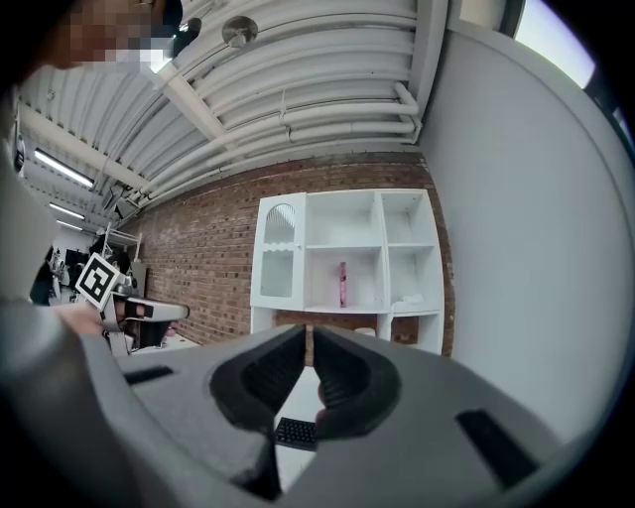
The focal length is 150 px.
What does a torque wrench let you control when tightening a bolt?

How much torque is applied

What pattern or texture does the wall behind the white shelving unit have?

It has rows of reddish-brown bricks with visible joints between them.

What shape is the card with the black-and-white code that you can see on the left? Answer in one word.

Square

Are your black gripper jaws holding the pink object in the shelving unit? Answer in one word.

No

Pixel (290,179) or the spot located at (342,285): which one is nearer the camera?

Looking at pixel (290,179) and the spot located at (342,285), what sits nearer the lens is the spot located at (342,285).

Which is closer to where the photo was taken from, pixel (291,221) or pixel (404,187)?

Comparing pixel (291,221) and pixel (404,187), the smaller distance from the camera belongs to pixel (291,221).

